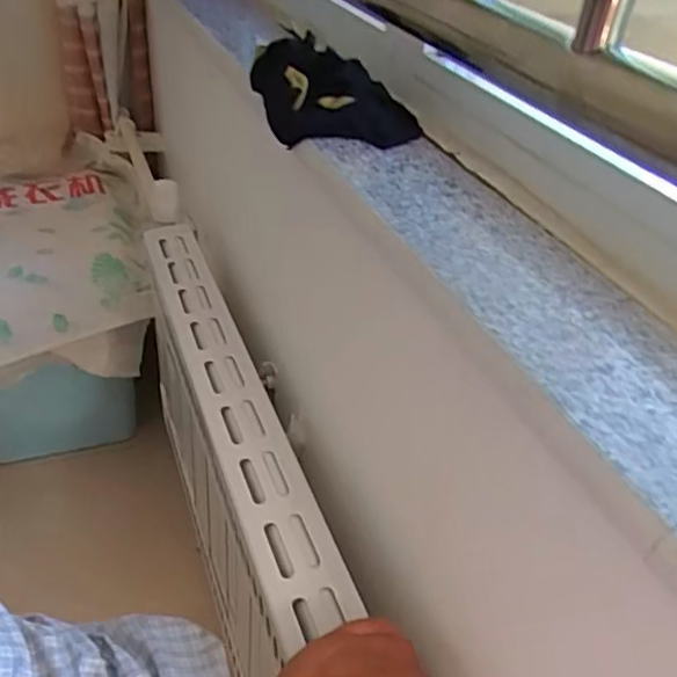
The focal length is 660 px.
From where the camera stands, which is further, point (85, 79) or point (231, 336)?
point (85, 79)

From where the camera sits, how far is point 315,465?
66.5 centimetres

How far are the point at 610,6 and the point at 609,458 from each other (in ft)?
0.631

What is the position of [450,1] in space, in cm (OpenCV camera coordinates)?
(7.0, -21.1, 41.3)

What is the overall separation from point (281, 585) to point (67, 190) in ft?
2.869

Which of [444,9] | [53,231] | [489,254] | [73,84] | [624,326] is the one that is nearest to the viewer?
[624,326]

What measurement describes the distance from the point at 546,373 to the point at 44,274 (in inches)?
31.65

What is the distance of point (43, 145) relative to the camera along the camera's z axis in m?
1.147

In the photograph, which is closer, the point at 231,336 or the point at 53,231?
the point at 231,336

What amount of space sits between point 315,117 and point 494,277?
0.762 ft

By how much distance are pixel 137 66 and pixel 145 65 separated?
1.58 inches

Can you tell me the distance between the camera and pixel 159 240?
2.585 ft

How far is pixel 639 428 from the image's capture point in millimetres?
275

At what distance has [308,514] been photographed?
1.634 ft

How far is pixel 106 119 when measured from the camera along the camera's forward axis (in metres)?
1.107

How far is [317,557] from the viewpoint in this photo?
0.472m

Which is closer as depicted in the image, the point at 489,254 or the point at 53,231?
the point at 489,254

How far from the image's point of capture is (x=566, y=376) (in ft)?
0.982

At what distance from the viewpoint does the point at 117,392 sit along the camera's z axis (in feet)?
3.329

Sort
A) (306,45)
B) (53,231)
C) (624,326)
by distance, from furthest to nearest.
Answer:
(53,231) > (306,45) > (624,326)

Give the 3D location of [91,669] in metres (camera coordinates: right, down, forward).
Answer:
(-0.111, 0.149, 0.296)

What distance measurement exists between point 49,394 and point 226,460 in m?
0.599

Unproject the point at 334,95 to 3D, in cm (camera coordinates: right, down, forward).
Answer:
(-0.3, -19.4, 52.6)
